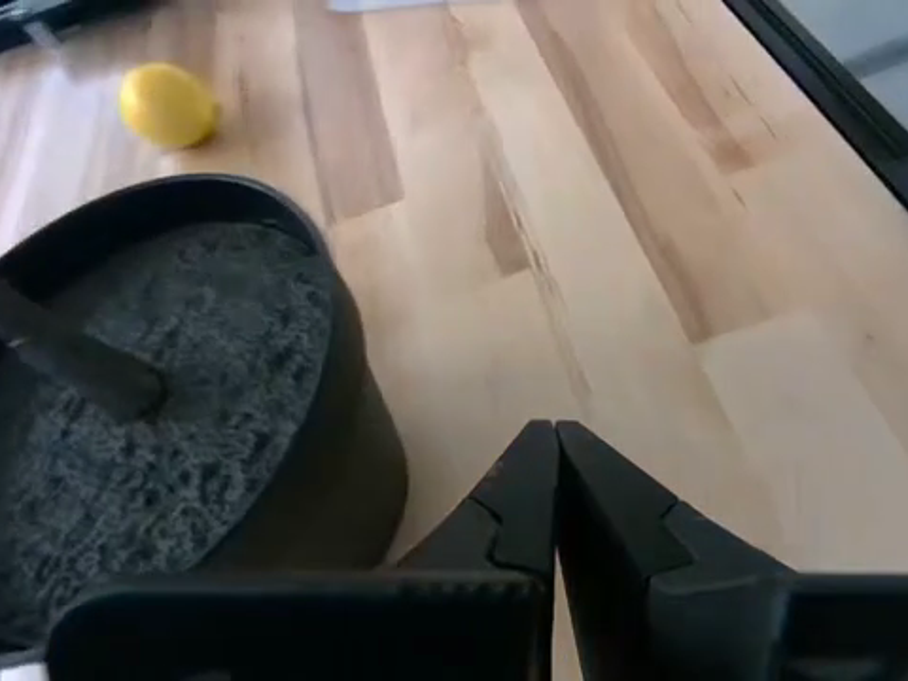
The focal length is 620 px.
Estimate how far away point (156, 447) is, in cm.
13.7
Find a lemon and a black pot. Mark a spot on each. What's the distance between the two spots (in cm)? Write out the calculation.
Lemon: at (169, 103), depth ≈ 31.9 cm
Black pot: at (320, 521), depth ≈ 13.7 cm
Difference in the image plane ≈ 21.5 cm
Depth difference = 31.9 − 13.7 = 18.2 cm
Straight-line distance = √(difference in the image plane² + depth difference²) = √(21.5² + 18.2²) = 28.2 cm
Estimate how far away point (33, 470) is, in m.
0.142
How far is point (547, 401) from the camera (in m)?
0.214
